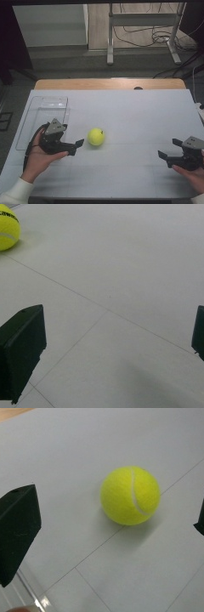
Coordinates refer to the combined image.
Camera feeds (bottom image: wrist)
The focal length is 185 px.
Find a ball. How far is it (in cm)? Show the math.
Location: (130, 495)
Edges: (100, 495), (160, 495)
Size in the image = 160 - 100 = 60 px
Real size ≈ 6.3 cm
Distance = focal length × real size / size in the image = 185 × 6.3 / 60 = 19.4 cm
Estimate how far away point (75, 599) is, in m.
0.172
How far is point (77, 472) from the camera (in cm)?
26.5
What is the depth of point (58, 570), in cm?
18.6
